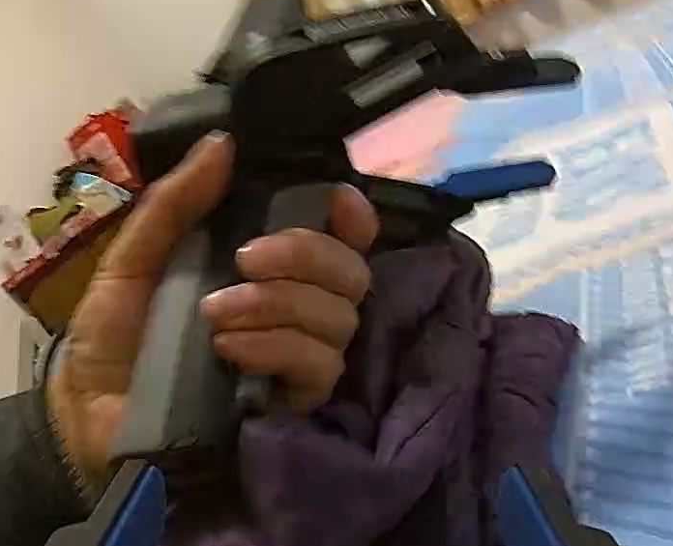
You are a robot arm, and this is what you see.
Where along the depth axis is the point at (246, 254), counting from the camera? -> About 19.1 cm.
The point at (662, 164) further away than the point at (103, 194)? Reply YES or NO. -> NO.
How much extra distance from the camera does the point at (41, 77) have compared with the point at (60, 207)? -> About 35.9 cm.
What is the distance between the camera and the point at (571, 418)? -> About 25.5 cm.
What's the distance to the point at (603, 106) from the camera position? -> About 65.7 cm.
